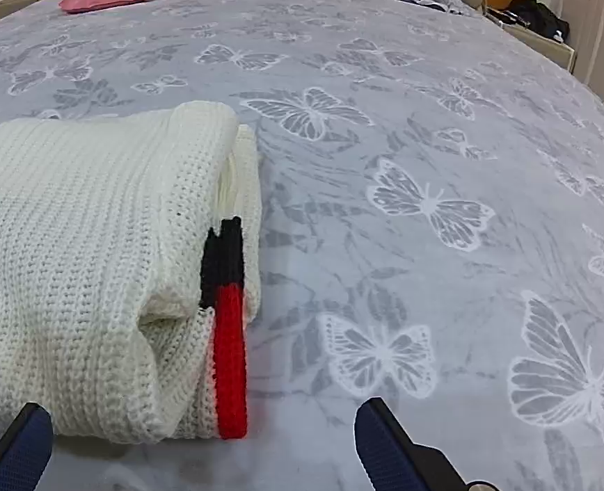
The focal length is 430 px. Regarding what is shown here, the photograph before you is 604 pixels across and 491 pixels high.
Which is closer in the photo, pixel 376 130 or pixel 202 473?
pixel 202 473

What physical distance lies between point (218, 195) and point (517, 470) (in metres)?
0.223

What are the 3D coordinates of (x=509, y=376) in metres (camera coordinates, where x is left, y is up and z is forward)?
(-0.129, -0.073, 0.232)

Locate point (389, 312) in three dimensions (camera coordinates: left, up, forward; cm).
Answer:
(-5.4, -3.9, 25.8)

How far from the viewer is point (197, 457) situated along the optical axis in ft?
0.580

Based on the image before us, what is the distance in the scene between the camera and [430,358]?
0.236 m

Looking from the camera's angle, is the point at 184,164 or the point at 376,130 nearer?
the point at 184,164

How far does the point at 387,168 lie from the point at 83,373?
1.038 feet

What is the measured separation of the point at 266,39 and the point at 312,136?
37.7 cm

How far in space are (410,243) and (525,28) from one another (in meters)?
2.057

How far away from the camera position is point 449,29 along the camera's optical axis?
1.029m

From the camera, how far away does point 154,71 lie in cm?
53.1

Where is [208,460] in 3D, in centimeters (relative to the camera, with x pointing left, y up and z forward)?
(4.0, -9.8, 17.7)

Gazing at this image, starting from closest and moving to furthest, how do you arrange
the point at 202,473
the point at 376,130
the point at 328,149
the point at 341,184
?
the point at 202,473 < the point at 341,184 < the point at 328,149 < the point at 376,130

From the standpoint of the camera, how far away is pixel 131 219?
0.185 m

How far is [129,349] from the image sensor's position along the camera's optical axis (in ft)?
0.466

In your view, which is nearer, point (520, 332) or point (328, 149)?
point (520, 332)

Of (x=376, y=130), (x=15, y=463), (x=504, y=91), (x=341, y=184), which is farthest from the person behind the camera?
(x=504, y=91)

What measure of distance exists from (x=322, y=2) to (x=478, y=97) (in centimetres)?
67.0

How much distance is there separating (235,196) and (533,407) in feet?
0.716

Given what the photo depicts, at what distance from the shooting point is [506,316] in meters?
0.269

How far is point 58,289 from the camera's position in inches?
6.20

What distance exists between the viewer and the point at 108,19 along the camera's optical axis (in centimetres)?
83.7
